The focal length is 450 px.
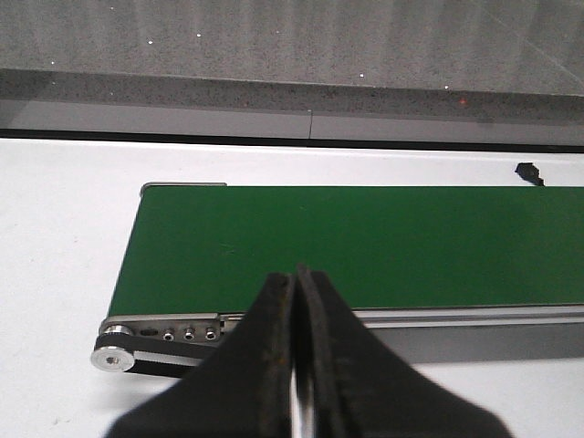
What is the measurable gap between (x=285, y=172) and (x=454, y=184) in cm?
22.0

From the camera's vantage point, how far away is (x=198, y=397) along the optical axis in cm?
6.3

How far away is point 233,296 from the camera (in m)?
0.33

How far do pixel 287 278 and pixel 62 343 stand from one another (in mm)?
327

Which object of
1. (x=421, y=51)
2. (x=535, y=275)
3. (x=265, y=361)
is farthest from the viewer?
(x=421, y=51)

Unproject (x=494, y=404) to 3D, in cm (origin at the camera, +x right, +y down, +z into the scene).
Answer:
(15.5, 15.9, 34.8)

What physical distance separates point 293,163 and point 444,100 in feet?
0.71

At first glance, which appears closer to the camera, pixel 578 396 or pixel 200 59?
pixel 578 396

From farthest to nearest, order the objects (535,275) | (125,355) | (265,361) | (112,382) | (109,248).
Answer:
(109,248) → (535,275) → (112,382) → (125,355) → (265,361)

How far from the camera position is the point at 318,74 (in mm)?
590

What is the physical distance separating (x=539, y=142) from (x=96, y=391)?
63.9cm

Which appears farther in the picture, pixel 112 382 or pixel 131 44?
pixel 131 44

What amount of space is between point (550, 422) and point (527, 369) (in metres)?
0.04

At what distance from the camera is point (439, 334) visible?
390 millimetres

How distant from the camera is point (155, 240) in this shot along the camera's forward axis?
369 mm

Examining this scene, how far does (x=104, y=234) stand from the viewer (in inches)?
18.26

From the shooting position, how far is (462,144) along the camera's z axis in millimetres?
649

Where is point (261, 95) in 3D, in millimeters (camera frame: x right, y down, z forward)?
(-41, -133, 578)

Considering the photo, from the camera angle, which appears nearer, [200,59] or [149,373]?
[149,373]

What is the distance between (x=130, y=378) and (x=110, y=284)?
10.0cm

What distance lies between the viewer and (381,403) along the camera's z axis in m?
0.06

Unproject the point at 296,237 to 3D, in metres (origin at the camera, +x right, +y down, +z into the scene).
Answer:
(0.003, 0.034, 0.384)

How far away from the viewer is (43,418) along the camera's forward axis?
31.9cm
